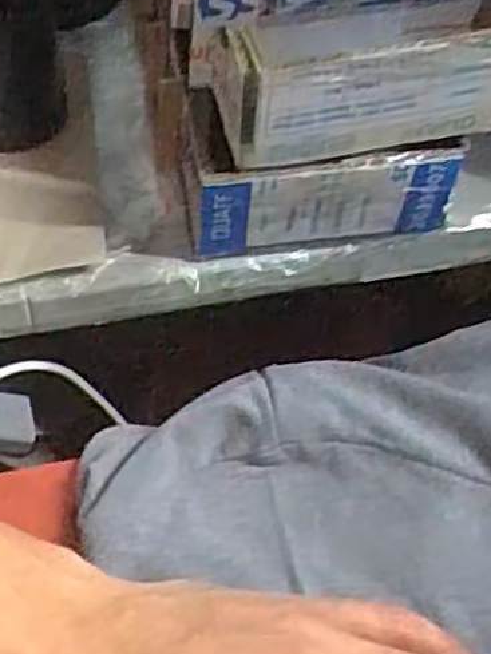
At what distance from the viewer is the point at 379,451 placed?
13.54 inches

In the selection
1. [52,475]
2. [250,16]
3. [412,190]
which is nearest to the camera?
[52,475]

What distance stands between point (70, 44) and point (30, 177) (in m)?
0.138

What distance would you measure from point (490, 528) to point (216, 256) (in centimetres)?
27.4

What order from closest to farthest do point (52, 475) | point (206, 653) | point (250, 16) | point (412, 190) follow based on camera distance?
1. point (206, 653)
2. point (52, 475)
3. point (250, 16)
4. point (412, 190)

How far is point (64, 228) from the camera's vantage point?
56.2 cm

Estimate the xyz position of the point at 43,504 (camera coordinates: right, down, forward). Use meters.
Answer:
(-0.076, 0.067, 0.334)

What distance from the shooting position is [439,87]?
473mm

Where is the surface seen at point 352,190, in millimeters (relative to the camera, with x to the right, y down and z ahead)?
(61, -78, 521)

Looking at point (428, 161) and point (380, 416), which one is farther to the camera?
point (428, 161)

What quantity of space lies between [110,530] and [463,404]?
0.139 m

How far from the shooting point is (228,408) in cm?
34.4

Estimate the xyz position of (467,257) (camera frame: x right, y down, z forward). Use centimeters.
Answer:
(14.6, -4.6, 60.8)

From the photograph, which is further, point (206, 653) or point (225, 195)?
point (225, 195)

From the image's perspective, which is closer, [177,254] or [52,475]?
[52,475]

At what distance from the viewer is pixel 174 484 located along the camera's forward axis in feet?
1.103

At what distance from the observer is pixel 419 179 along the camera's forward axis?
0.523 m

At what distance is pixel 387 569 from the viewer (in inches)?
12.90

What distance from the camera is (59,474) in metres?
0.342

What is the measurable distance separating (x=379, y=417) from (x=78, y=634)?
14.1 cm

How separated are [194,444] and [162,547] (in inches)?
1.58

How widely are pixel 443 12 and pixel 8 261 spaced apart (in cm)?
28.9

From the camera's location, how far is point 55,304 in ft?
1.807
